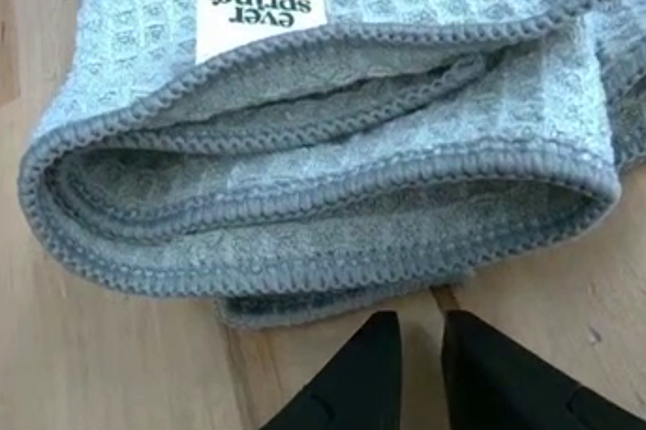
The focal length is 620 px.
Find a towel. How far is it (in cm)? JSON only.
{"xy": [299, 177], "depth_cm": 9.5}
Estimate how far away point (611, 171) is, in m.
0.083
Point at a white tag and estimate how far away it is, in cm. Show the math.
Position in the image: (254, 6)
Edges: (199, 14), (326, 18)
Size in the image = sqrt((326 - 199)^2 + (18 - 14)^2) = 127 px
True size ≈ 2.0 cm
Depth = focal length * true size / size in the image = 620 * 2.0 / 127 = 9.8 cm
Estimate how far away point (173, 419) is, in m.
0.122
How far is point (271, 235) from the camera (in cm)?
10.2
